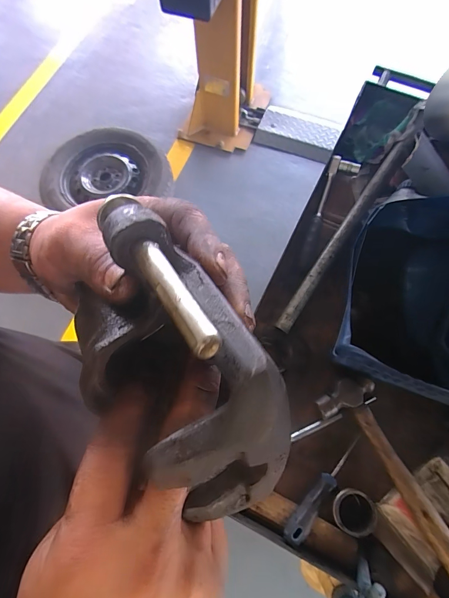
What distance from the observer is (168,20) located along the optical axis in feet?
6.326

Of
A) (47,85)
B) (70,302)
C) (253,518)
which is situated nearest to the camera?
(70,302)

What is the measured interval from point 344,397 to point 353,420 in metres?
0.035

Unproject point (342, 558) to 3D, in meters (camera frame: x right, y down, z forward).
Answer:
(0.150, 0.330, 0.425)

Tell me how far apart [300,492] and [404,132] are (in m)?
0.613

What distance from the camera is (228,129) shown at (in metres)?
1.708

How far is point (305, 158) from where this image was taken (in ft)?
5.483

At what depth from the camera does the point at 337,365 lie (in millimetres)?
502

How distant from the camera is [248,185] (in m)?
1.754

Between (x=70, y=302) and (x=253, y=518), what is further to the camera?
(x=253, y=518)

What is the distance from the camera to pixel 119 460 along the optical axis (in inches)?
5.67

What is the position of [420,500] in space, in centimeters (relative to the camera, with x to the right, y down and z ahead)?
(24.7, 25.5, 42.3)

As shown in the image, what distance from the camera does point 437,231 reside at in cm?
55.5

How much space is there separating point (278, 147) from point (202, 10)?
0.784 metres

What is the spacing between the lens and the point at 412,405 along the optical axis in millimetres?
495

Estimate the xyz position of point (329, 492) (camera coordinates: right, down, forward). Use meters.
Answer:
(0.137, 0.253, 0.440)

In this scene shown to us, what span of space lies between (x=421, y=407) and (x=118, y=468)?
48.9cm

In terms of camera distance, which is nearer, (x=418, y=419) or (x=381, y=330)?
(x=418, y=419)

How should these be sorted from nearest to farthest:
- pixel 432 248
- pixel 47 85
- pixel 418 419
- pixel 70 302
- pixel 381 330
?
pixel 70 302 < pixel 418 419 < pixel 432 248 < pixel 381 330 < pixel 47 85

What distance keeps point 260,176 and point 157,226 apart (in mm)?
1704

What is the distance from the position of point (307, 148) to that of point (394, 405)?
1487 millimetres

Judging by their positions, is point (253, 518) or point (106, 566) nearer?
point (106, 566)

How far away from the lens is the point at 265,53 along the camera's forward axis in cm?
190.4
